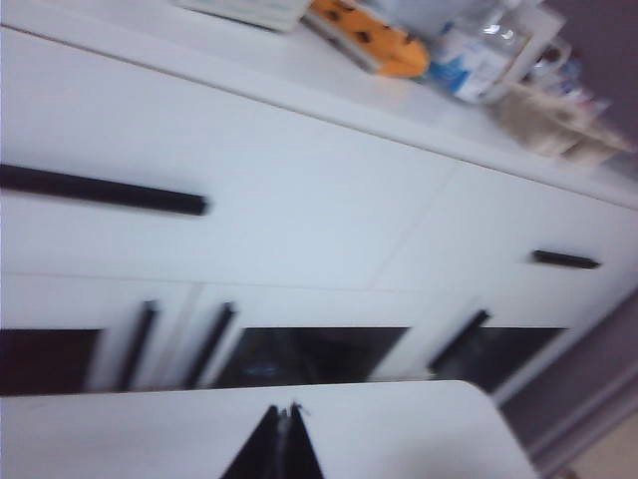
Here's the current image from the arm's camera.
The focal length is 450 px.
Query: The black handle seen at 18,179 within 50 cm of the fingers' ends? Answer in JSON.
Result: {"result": true}
